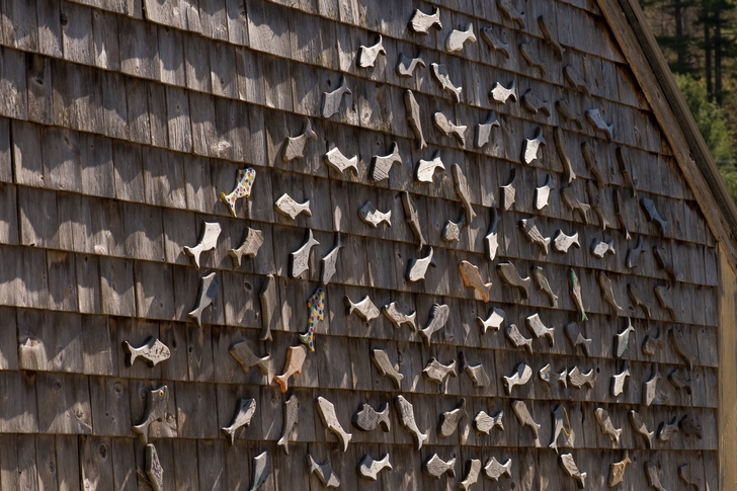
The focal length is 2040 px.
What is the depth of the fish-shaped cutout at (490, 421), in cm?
885.9
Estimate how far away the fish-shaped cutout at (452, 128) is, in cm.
874.2
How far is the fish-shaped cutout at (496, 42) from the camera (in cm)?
915.6
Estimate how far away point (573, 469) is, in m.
9.60
